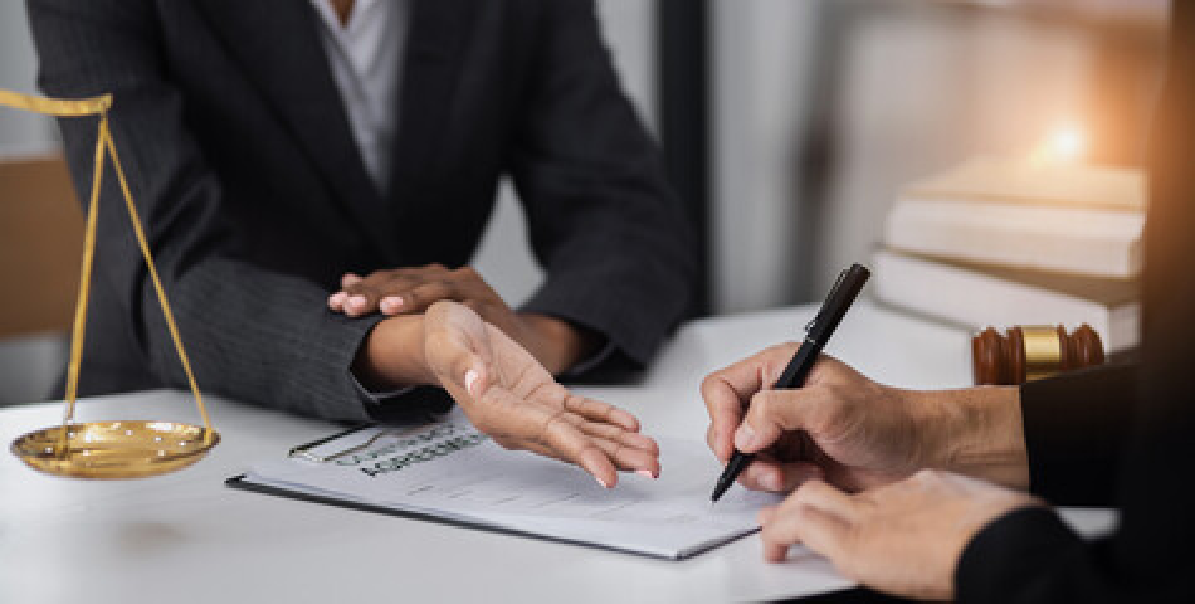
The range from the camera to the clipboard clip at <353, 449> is 1110 mm.
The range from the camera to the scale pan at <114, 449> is 1024 mm.
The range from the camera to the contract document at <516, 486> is 1041 mm.
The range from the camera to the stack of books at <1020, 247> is 1377 mm.
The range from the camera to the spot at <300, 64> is 1404 mm.
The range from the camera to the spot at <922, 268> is 1427 mm.
